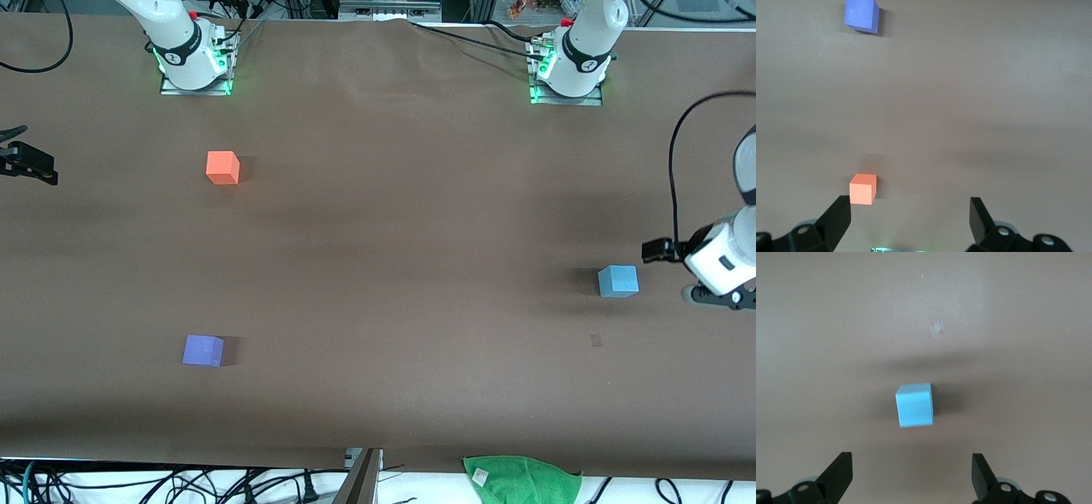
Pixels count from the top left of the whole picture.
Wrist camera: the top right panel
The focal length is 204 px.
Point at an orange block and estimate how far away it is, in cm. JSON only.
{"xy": [863, 189], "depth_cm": 55.4}
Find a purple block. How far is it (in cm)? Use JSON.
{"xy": [862, 16], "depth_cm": 44.3}
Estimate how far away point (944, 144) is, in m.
0.587
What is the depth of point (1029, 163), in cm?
60.7
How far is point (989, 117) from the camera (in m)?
0.568
